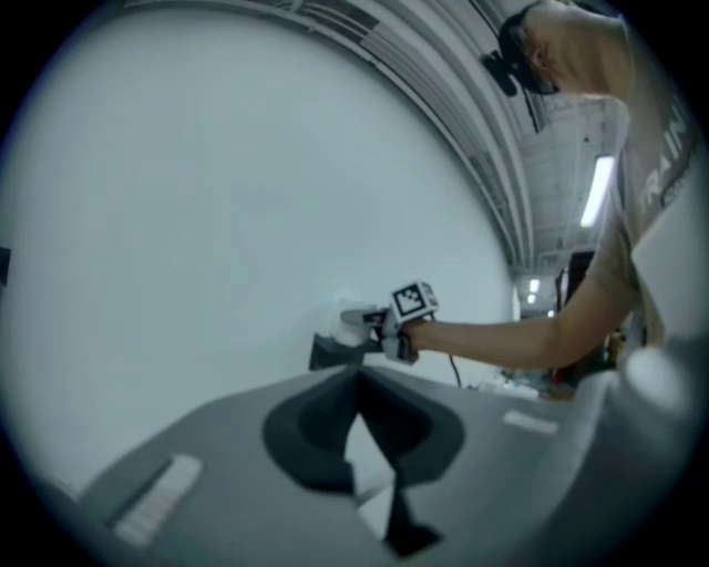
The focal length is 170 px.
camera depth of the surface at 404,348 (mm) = 311
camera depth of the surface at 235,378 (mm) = 272
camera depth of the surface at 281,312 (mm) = 342
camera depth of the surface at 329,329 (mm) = 407
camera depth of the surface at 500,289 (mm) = 1972
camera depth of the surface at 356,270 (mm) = 463
